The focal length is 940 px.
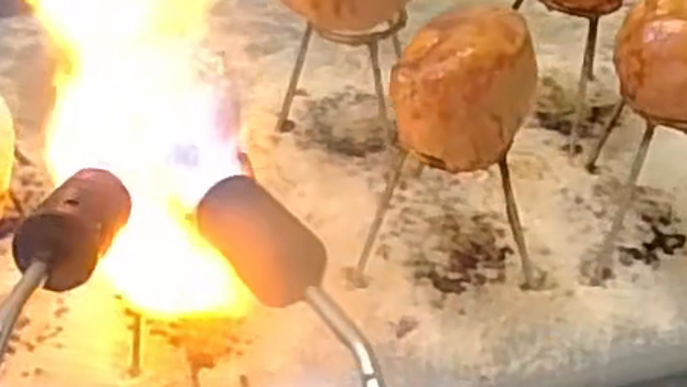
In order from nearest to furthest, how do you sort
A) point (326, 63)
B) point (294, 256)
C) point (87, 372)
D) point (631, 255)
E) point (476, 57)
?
point (294, 256) → point (476, 57) → point (87, 372) → point (631, 255) → point (326, 63)

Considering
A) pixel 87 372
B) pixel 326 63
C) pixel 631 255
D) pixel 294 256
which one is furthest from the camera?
pixel 326 63

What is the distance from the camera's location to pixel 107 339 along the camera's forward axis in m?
0.805

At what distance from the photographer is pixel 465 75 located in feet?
2.257

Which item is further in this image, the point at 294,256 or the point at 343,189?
the point at 343,189

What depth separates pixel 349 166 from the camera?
956mm

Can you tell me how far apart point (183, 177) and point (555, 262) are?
0.368 m

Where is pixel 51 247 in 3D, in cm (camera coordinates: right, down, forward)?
(-16.5, 3.0, 53.1)

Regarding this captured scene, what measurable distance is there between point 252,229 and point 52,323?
0.306 m

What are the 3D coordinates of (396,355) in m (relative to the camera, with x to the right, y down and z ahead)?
(0.043, 0.132, 0.789)

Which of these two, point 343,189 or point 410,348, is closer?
point 410,348

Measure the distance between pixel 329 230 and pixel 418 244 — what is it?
0.276 feet

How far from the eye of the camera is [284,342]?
821 mm

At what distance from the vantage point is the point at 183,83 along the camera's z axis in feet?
2.405

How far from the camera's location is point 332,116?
3.396ft

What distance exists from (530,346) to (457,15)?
0.930 feet

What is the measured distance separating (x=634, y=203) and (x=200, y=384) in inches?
17.89

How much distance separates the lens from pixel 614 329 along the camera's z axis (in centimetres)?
81.3

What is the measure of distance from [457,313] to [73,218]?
0.389 m

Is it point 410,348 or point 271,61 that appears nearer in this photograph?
point 410,348

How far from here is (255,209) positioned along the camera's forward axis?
61.5 centimetres

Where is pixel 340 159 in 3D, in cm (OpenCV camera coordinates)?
(-0.3, -3.6, 97.1)

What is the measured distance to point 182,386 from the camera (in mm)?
777
